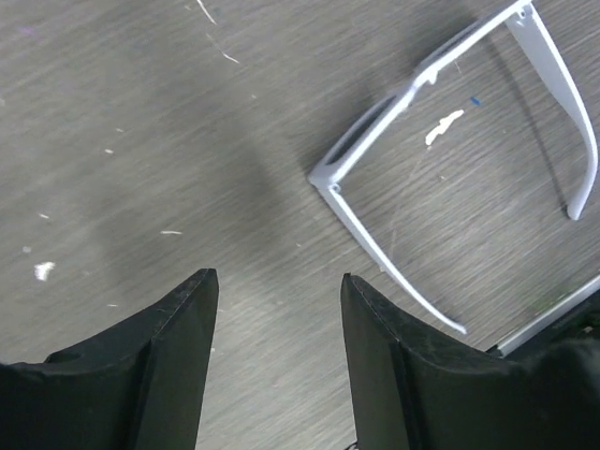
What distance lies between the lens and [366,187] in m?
0.246

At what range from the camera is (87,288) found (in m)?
0.210

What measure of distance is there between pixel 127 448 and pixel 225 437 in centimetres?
20.1

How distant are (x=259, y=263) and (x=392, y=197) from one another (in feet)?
0.289

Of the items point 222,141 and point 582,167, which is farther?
point 582,167

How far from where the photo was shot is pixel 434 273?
268 mm

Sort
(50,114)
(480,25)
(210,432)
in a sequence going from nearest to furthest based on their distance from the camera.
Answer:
(50,114) → (480,25) → (210,432)

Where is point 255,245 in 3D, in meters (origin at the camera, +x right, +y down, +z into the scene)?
(-0.024, 0.011, 0.232)

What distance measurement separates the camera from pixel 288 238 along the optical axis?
237 mm

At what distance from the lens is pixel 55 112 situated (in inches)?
7.70

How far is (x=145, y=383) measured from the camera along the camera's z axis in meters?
0.070

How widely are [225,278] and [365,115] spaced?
0.120 metres

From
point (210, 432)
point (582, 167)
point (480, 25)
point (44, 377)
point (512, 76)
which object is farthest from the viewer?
point (582, 167)

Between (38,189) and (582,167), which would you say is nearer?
(38,189)

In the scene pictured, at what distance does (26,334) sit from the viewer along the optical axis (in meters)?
0.204

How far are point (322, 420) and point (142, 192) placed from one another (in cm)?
17.4

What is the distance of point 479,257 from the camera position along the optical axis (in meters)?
0.276

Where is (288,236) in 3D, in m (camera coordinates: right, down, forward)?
(-0.007, 0.007, 0.237)

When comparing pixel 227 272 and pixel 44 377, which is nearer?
pixel 44 377

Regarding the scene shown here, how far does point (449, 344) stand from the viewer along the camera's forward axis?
3.34 inches

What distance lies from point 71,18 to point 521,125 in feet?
0.858

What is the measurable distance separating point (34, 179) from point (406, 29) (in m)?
0.212

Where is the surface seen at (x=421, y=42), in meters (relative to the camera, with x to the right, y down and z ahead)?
(0.069, -0.104, 0.244)
